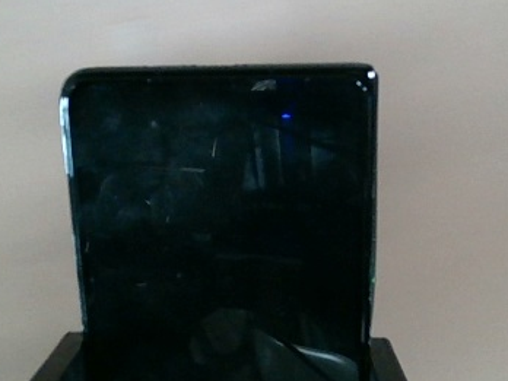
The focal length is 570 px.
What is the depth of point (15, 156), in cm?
33.1
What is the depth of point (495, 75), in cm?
34.0
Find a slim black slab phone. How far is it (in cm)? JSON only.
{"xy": [224, 180], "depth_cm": 13.1}
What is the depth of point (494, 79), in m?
0.341
